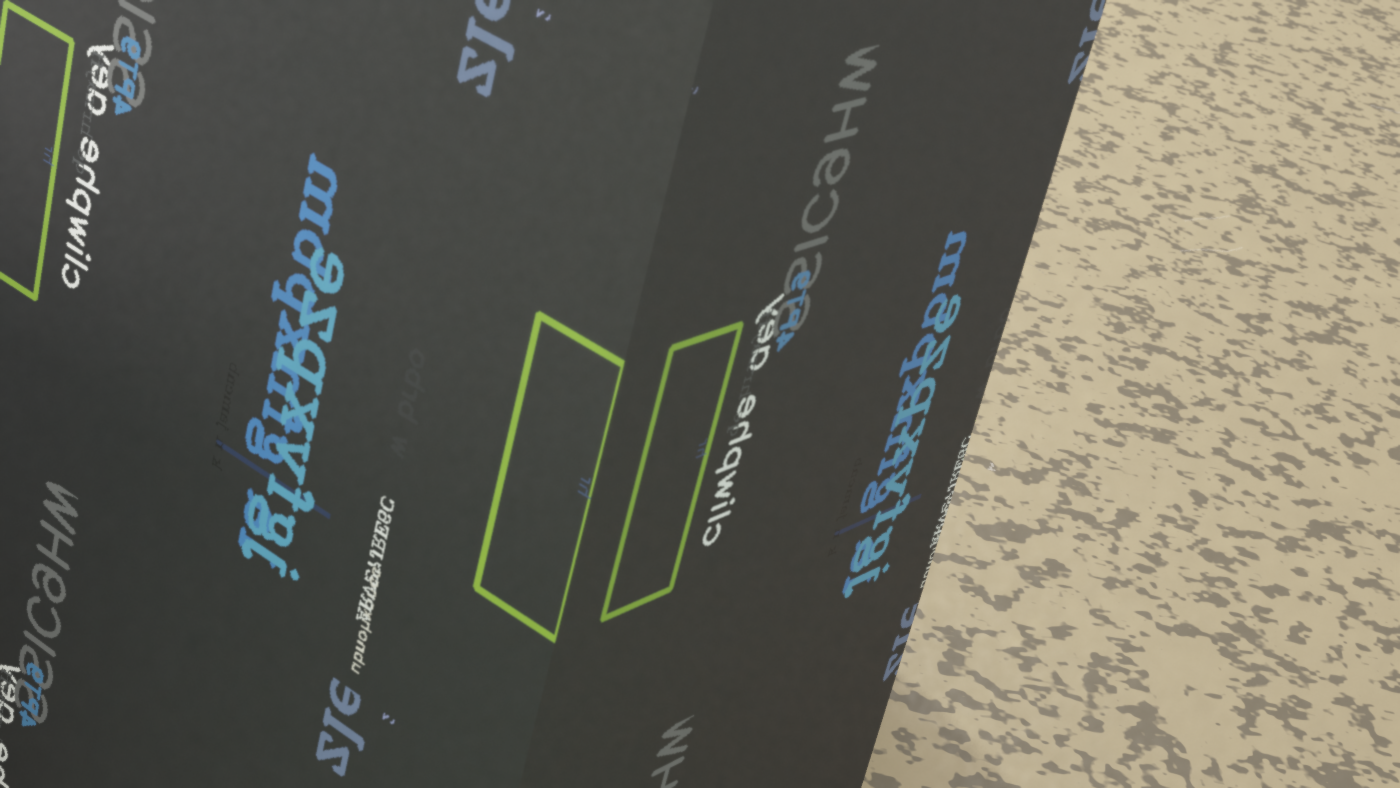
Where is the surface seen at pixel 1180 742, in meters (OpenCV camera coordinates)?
(0.075, 0.055, 0.452)

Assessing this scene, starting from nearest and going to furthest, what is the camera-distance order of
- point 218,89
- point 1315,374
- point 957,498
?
point 218,89 → point 957,498 → point 1315,374

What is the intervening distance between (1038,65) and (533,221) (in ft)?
0.179

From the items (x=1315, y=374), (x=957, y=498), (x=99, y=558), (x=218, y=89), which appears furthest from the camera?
(x=1315, y=374)

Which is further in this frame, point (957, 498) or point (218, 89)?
point (957, 498)

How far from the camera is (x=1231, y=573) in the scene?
508 mm

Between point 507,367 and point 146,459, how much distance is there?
47 millimetres

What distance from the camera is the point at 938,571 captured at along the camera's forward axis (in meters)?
0.483

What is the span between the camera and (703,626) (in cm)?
25.5

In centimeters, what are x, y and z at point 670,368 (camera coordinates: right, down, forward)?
(-0.2, -0.2, 23.1)

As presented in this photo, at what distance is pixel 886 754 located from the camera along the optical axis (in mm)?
430

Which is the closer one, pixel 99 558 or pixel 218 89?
pixel 218 89

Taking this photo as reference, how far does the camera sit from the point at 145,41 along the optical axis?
25.0 centimetres

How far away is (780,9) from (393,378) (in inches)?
1.87

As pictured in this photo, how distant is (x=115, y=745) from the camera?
0.903ft

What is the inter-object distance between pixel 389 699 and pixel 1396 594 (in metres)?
0.306

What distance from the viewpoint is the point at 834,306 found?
247 millimetres

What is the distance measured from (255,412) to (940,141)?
0.064m

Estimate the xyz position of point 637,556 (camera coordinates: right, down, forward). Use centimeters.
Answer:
(-0.5, 1.4, 24.0)

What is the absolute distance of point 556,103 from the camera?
8.78 inches

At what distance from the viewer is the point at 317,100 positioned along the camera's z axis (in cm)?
23.9

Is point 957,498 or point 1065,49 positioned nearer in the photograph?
point 1065,49

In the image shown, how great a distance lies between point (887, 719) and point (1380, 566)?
0.423ft
